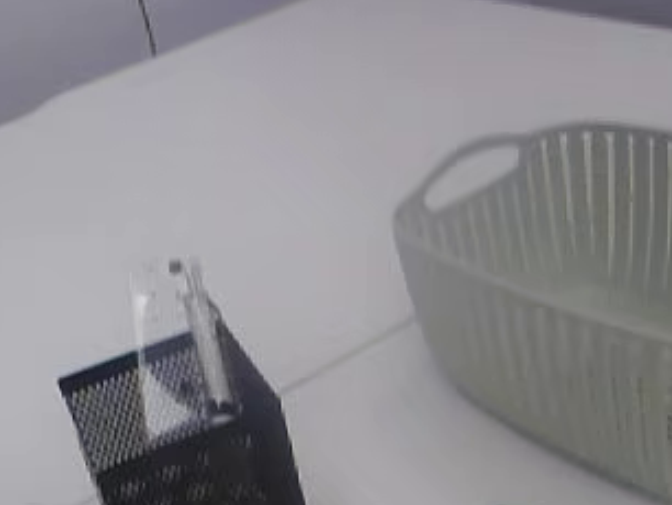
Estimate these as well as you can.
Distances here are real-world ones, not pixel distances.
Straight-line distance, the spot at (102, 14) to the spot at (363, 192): 493 millimetres.
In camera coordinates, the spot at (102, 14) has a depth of 1138 millimetres.
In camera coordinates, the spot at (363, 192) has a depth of 779 millimetres.
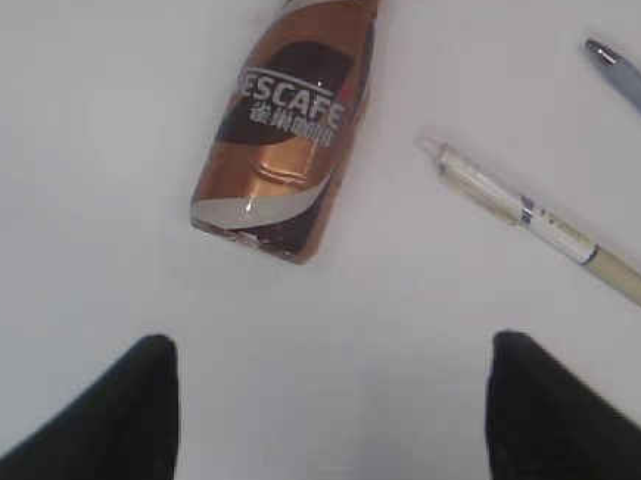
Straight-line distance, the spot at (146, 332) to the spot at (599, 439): 285 millimetres.
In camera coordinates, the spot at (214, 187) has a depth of 293 millimetres.
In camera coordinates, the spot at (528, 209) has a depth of 340 millimetres.
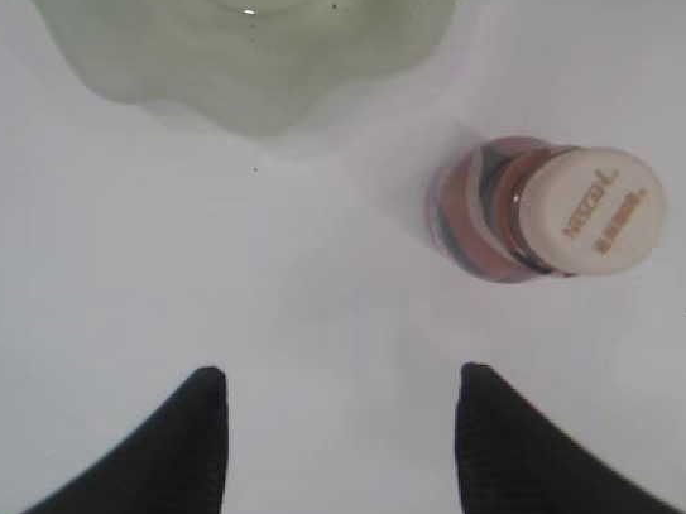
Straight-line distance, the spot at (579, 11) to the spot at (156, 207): 230 millimetres.
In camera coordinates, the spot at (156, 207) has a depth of 318 millimetres.
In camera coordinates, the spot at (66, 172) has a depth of 318 millimetres.
